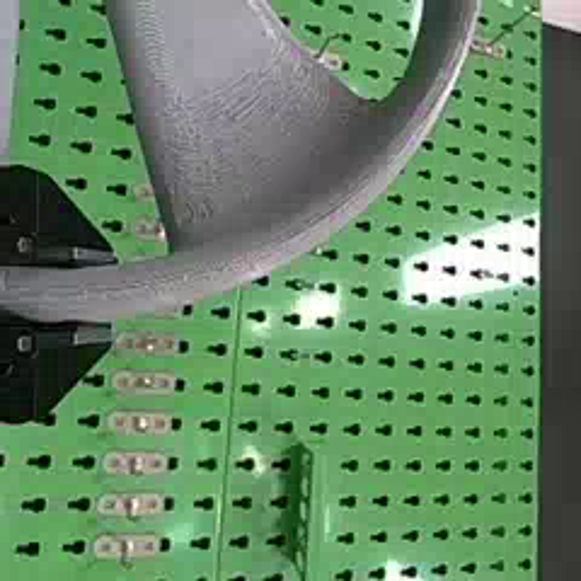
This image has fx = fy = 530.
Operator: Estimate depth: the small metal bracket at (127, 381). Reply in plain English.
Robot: In camera coordinates, the small metal bracket at (127, 381) has a depth of 643 millimetres.
